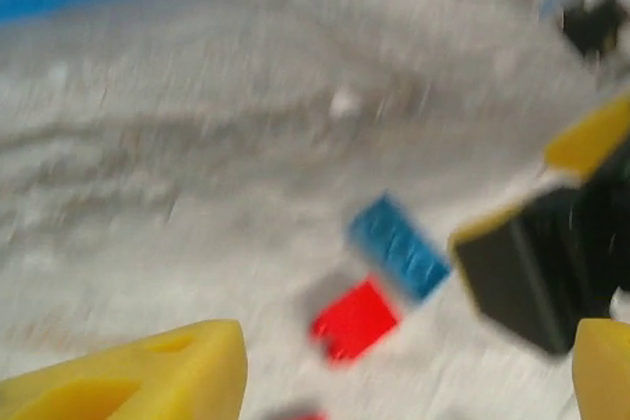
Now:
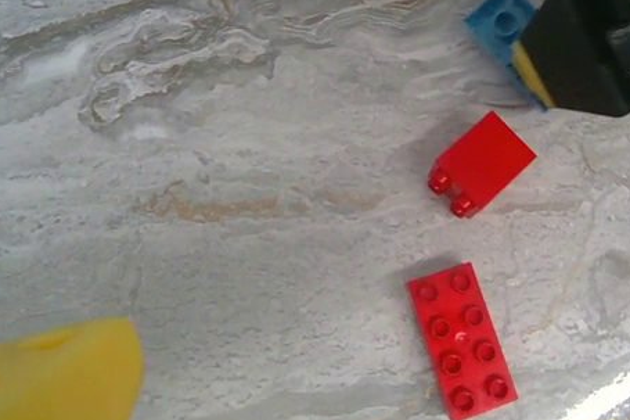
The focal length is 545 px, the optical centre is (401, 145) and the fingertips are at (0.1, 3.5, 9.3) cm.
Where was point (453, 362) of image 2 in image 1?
out of view
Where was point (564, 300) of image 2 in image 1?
out of view
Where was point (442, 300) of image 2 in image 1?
out of view
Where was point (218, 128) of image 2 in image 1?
[108, 263]
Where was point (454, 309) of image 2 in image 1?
out of view
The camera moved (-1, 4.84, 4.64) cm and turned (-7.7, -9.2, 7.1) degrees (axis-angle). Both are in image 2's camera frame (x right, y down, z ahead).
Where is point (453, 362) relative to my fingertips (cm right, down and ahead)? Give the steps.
In image 1: out of view, so can't triangulate
Depth by eye ≈ 24.2 cm
Right of the camera = (x − centre x) × depth ÷ focal length = (453 − 401) × 24.2 ÷ 545 = 2.3 cm
Down from the camera = (y − centre y) × depth ÷ focal length = (362 − 145) × 24.2 ÷ 545 = 9.6 cm
Offset = (right, down, depth) − fingertips = (2.3, 9.6, 24.2) − (0.1, 3.5, 9.3) = (2.2, 6.1, 14.9) cm
Between the fingers? no
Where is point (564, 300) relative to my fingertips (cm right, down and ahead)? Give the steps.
In image 1: out of view, so can't triangulate
Depth by eye ≈ 27.1 cm
Right of the camera = (x − centre x) × depth ÷ focal length = (564 − 401) × 27.1 ÷ 545 = 8.1 cm
Down from the camera = (y − centre y) × depth ÷ focal length = (300 − 145) × 27.1 ÷ 545 = 7.7 cm
Offset = (right, down, depth) − fingertips = (8.1, 7.7, 27.1) − (0.1, 3.5, 9.3) = (8.0, 4.2, 17.8) cm
Between the fingers? no
